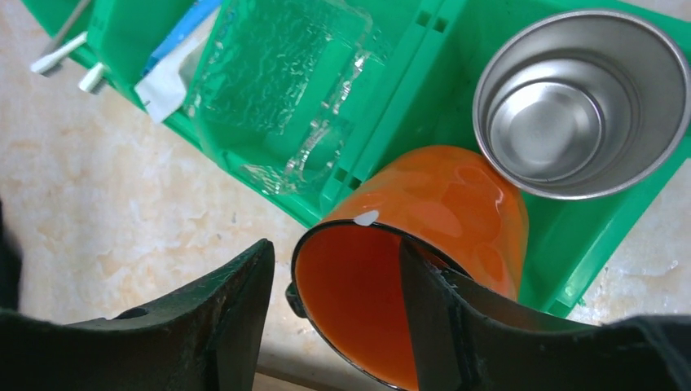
> Report the depth value at the spot at <239, 187>.
0.318 m or so.
> Report the depth value at the spot at <169, 246>.
0.355 m or so.
> Report the depth value at the spot at <203, 76>.
0.214 m or so.
> Report the depth value at the spot at <46, 72>.
0.336 m or so.
